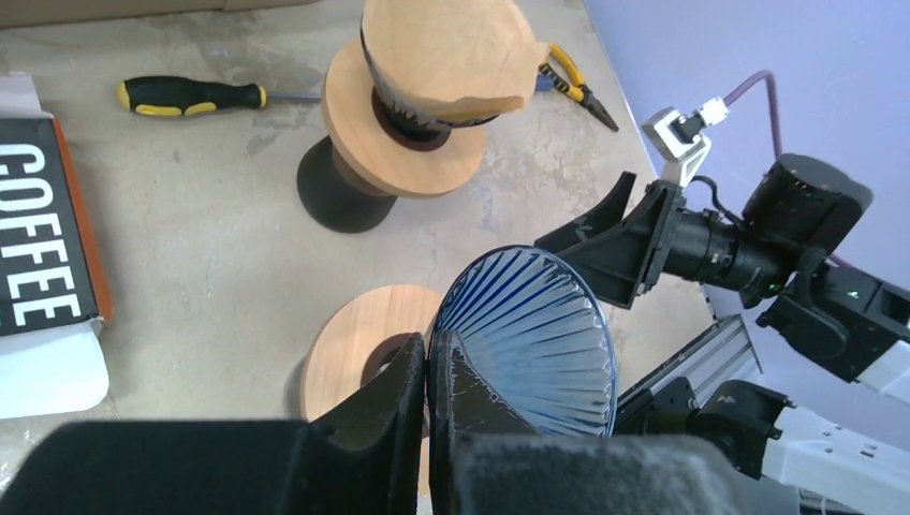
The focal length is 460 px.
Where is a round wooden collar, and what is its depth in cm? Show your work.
Position in the image: (393, 310)
Edge pixels: (301, 388), (424, 287)
Size in the image = √((424 - 301)² + (388 - 287)²) = 159 px
Physical size ≈ 9.1 cm
Distance from the camera = focal length × physical size / size in the image = 460 × 9.1 / 159 = 26.3 cm
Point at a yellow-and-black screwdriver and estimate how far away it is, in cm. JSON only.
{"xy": [156, 96], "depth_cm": 33.8}
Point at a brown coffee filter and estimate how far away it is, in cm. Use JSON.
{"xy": [456, 50], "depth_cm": 23.7}
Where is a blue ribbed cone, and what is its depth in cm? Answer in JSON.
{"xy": [519, 308], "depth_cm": 17.7}
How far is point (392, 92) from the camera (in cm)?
23.7
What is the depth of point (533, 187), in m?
0.566
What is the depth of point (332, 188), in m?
0.366
